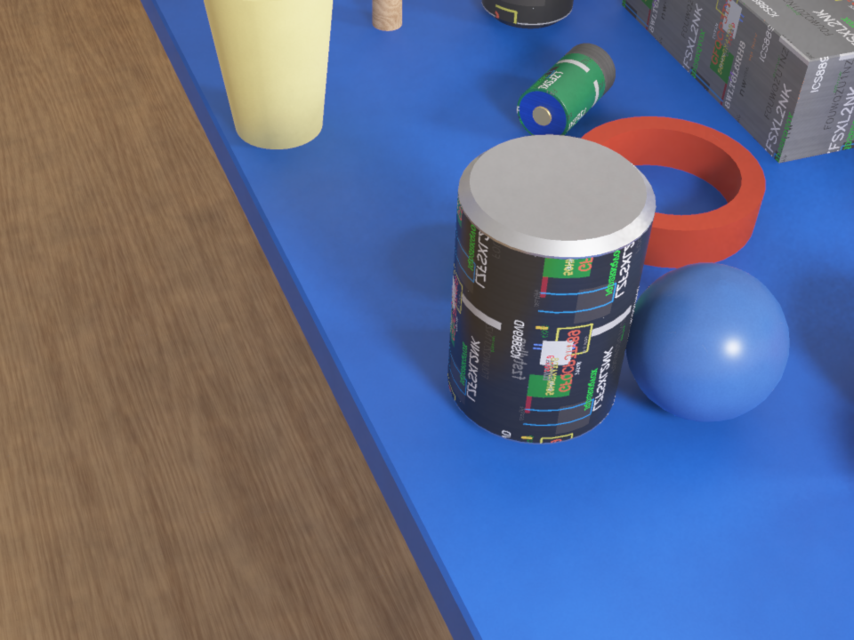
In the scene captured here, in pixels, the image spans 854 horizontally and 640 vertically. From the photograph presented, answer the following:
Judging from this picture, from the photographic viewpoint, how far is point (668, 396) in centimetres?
43.9

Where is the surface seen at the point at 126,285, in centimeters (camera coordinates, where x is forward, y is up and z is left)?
(152.7, 4.8, 42.2)

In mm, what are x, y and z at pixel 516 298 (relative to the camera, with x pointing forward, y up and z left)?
(399, 8, -33)

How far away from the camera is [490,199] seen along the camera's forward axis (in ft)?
1.30

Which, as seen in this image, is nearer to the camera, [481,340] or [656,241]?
[481,340]

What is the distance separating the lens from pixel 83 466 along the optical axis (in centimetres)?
129.3

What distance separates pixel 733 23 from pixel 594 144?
0.25 m

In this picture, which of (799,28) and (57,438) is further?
(57,438)

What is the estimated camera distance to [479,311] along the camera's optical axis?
41.6 cm

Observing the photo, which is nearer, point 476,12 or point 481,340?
point 481,340

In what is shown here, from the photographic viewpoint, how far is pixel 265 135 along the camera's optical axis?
599 millimetres

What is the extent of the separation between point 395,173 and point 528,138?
0.578 ft

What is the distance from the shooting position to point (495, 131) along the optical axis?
62.6 centimetres

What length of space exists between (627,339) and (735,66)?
26.1 centimetres

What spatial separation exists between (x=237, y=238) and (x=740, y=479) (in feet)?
4.09

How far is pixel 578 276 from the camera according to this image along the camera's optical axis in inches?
15.25

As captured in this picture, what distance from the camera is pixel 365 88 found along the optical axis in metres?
0.66
